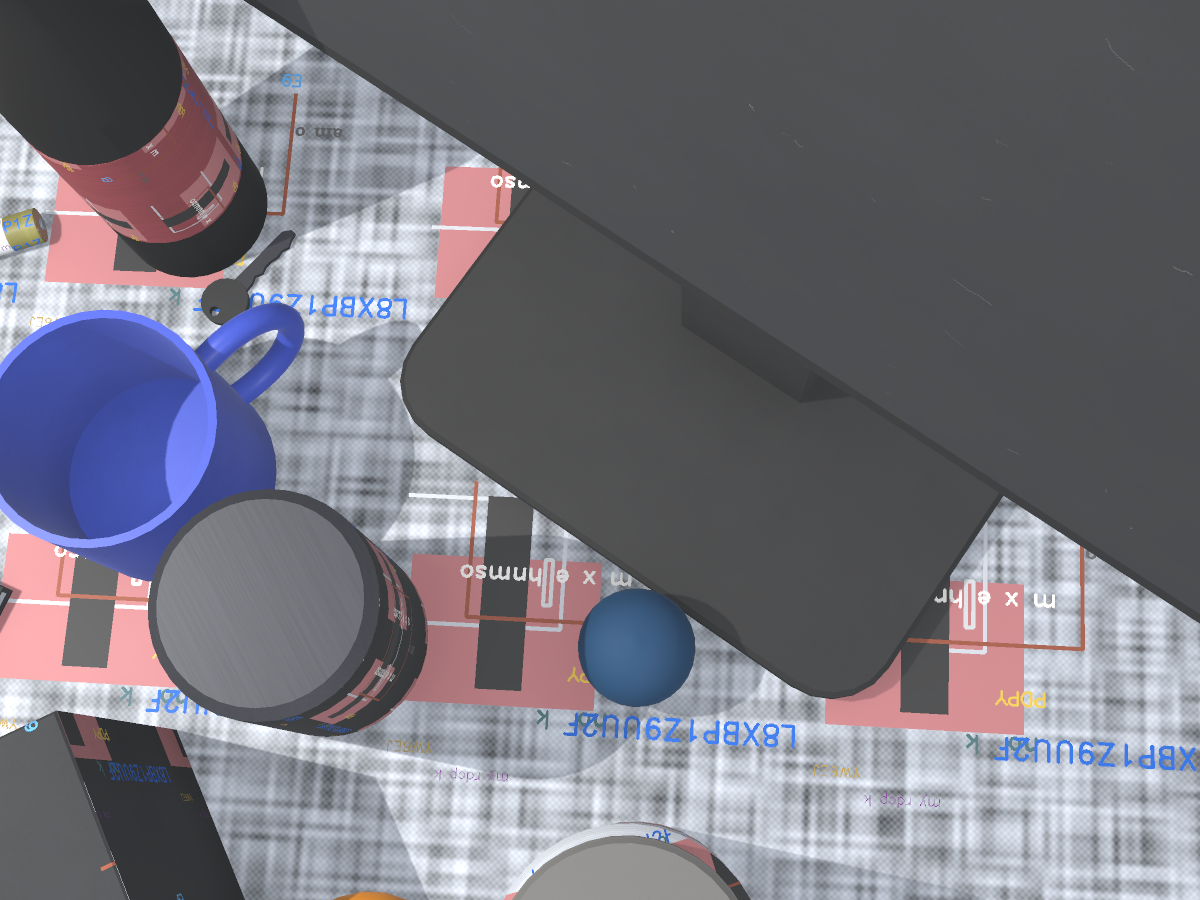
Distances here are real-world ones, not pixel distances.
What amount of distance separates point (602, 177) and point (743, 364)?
14.5 centimetres

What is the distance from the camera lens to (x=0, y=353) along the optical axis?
640 millimetres

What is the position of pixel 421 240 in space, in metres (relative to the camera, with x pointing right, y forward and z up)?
(-0.072, 0.643, 0.084)

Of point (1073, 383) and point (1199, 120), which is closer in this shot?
point (1199, 120)

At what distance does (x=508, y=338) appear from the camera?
621 mm

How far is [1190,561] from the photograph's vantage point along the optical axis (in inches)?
18.02

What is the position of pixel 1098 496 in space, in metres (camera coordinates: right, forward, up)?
(0.143, 0.458, -0.013)

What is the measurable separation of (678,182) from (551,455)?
0.18 meters

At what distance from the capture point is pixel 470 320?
624mm

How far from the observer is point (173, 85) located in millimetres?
529

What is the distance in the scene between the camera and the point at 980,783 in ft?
1.92

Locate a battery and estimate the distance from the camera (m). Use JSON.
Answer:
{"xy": [22, 231], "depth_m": 0.637}

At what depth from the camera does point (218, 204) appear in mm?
599

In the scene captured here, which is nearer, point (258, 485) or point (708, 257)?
point (708, 257)

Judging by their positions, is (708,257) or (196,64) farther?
(196,64)

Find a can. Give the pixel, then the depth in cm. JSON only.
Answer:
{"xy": [286, 616], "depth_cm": 50.0}

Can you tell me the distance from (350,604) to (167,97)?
7.04 inches

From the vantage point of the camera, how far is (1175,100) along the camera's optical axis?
0.27 metres
